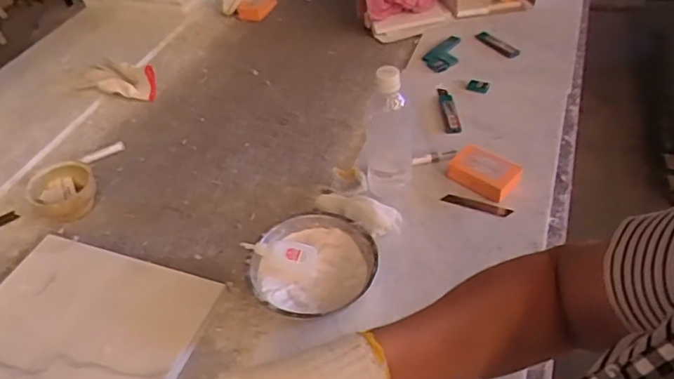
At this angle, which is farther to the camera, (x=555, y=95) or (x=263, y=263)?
(x=555, y=95)

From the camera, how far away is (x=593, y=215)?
1.80 metres

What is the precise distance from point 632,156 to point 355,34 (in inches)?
48.52

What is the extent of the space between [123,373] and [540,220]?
0.58m

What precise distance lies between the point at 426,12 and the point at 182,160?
24.56 inches

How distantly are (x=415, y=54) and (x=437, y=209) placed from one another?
0.44m

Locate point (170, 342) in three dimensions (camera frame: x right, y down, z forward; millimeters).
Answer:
(-204, 187, 681)

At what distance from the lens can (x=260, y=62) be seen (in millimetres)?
1159

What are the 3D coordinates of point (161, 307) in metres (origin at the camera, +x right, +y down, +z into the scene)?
(-0.226, 0.152, 0.716)

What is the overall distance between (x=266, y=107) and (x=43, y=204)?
16.35 inches

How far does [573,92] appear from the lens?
101.8 centimetres

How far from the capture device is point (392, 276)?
2.409 feet

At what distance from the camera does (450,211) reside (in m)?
0.81

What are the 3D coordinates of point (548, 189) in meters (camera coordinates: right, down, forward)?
(0.317, 0.001, 0.835)

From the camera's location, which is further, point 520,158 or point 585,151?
point 585,151

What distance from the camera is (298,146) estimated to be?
3.127ft

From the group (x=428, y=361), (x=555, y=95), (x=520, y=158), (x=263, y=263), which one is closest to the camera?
(x=428, y=361)

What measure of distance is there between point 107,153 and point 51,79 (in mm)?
308

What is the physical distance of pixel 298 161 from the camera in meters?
0.93

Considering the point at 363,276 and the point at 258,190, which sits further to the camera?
the point at 258,190

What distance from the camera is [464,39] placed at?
1.16 m

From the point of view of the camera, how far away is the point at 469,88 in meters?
1.02

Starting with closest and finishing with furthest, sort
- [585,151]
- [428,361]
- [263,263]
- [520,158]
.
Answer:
[428,361] < [263,263] < [520,158] < [585,151]
